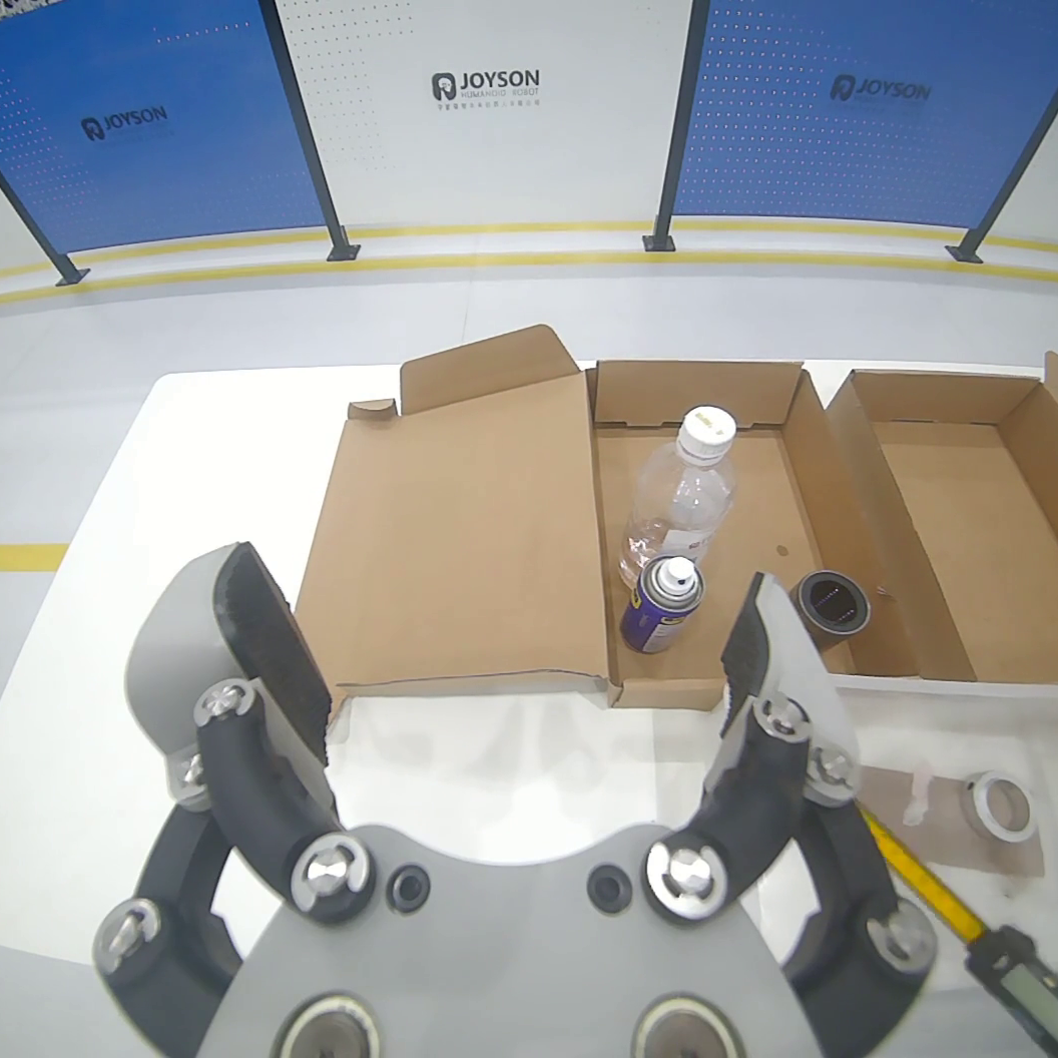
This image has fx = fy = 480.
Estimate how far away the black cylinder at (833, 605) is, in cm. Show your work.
Real size ≈ 5.1 cm
Endpoints: (817, 571), (848, 638)
Size in pixels = √((848 - 817)² + (638 - 571)²) = 74 px
Distance = focal length · real size / size in pixels = 480 · 5.1 / 74 = 33.1 cm
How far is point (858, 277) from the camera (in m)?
2.01
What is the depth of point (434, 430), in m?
0.50
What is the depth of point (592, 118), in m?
1.81
